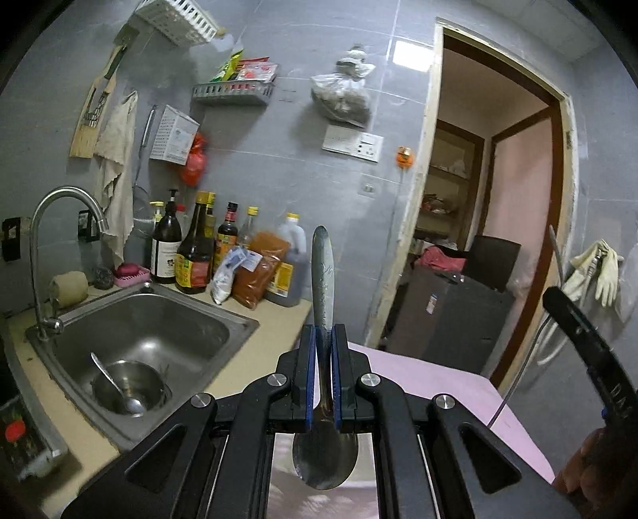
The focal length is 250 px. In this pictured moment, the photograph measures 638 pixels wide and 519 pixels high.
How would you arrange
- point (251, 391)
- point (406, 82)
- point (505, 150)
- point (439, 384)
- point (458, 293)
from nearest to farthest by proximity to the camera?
point (251, 391)
point (439, 384)
point (406, 82)
point (458, 293)
point (505, 150)

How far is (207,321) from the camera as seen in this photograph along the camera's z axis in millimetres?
527

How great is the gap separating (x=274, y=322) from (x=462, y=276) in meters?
1.381

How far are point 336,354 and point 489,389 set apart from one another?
23.27 inches

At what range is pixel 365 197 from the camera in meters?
0.697

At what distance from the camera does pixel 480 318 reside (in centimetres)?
109.7

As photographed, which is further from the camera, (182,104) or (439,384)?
(182,104)

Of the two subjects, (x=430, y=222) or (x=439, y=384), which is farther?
(x=430, y=222)

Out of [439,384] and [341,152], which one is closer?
[439,384]

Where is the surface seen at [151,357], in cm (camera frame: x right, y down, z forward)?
(-43.3, 22.4, 48.7)

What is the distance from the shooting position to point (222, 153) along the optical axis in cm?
71.7

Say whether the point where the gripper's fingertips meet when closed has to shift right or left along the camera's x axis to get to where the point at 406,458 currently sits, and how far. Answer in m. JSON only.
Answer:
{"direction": "right", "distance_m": 0.021}

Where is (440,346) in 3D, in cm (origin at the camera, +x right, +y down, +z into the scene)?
(62.7, 40.1, 112.9)

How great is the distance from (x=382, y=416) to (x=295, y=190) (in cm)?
71.9

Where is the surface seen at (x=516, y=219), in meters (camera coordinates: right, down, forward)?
(1.247, -0.316, 1.166)

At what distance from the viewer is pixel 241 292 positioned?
62.2cm

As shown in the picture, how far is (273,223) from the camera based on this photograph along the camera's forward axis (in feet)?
2.434

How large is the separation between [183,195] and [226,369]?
630mm

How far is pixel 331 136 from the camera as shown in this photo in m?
0.661

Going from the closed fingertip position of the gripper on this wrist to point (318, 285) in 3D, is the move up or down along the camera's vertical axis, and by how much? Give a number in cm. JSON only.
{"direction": "up", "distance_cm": 2.6}

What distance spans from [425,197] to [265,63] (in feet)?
5.565

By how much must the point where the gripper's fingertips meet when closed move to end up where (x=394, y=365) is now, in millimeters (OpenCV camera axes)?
(163, 175, 360)

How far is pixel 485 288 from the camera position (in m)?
1.108

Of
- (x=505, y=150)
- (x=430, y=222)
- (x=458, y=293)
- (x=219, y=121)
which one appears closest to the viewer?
(x=219, y=121)

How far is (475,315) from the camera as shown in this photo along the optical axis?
109.3cm

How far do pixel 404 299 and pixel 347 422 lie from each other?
1607 millimetres

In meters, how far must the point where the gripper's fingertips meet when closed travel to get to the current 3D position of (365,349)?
0.440
